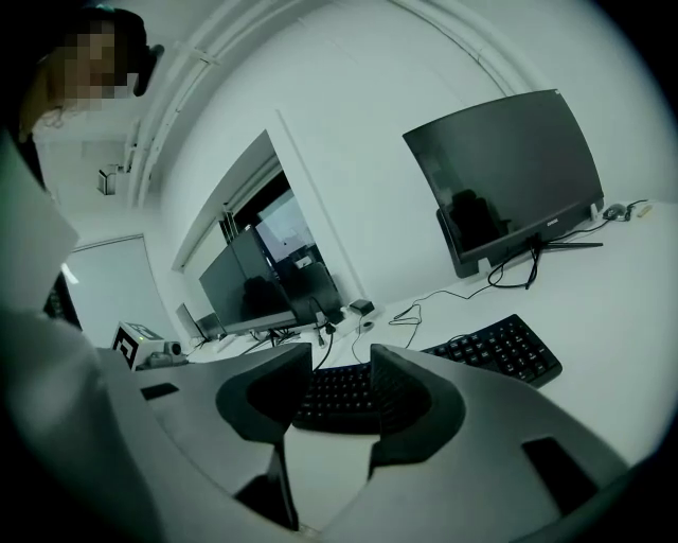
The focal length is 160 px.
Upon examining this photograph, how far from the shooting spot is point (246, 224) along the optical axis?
1170 millimetres

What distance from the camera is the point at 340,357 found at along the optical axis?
0.402 m

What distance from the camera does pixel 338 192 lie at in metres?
0.641

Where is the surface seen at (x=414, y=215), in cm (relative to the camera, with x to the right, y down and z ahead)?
(28.3, -19.5, 56.2)

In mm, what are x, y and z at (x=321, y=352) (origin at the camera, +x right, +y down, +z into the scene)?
(-57, 266, 464)

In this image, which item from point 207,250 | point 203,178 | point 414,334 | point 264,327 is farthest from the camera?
point 207,250

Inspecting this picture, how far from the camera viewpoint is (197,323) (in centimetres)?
141.6

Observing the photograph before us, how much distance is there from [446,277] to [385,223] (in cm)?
32.3

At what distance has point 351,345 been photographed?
444mm

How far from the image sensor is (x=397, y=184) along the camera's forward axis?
1.824 ft

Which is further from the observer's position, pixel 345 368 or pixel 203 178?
pixel 203 178

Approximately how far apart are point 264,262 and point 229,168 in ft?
2.712

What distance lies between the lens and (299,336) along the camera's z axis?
0.634 m

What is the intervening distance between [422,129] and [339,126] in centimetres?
42.6

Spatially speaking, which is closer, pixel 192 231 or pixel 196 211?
pixel 196 211

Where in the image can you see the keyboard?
(498, 351)

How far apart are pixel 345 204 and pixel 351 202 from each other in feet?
0.079

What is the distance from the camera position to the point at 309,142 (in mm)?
627
